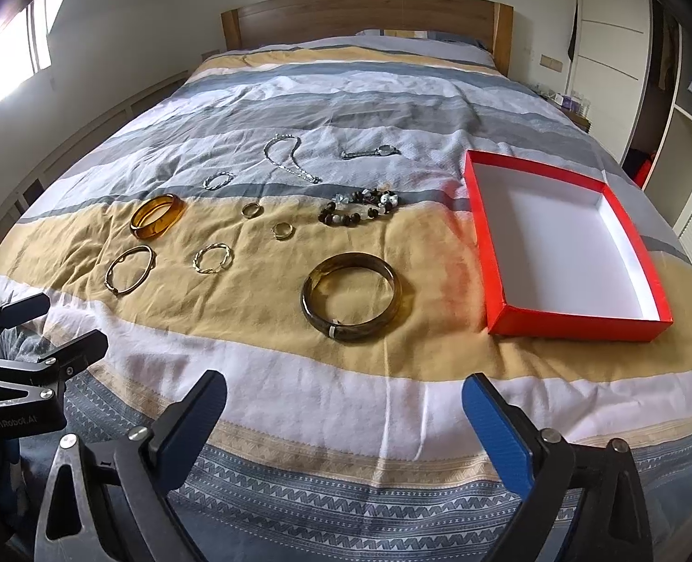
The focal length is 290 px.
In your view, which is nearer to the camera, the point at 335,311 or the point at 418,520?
the point at 418,520

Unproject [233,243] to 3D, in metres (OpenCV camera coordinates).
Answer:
(-0.108, -0.037, 0.261)

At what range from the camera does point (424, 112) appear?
45.8 centimetres

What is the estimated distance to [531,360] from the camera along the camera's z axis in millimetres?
168

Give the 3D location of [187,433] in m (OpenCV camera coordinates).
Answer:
(-0.047, 0.045, 0.068)

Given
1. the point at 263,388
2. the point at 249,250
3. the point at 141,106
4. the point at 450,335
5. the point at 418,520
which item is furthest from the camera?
the point at 141,106

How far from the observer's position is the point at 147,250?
0.868ft

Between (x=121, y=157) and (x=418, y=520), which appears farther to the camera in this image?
(x=121, y=157)

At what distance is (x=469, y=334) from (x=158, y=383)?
23.1 cm

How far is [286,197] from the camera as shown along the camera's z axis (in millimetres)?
298

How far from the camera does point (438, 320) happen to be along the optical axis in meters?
0.196

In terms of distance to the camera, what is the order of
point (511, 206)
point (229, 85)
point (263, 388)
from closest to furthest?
point (263, 388) → point (511, 206) → point (229, 85)

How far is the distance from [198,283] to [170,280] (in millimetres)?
35

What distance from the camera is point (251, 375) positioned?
0.558 feet

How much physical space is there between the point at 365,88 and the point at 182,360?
27.88 inches

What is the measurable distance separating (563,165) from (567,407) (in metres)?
0.390

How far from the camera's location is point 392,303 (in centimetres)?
20.2

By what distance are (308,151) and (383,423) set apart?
0.353m

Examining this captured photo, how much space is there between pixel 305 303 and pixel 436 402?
0.374 ft

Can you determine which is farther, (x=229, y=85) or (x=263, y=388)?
(x=229, y=85)

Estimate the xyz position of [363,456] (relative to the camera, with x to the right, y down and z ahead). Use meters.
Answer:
(0.010, 0.099, 0.140)

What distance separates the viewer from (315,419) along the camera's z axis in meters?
0.152

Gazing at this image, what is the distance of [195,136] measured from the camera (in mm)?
472
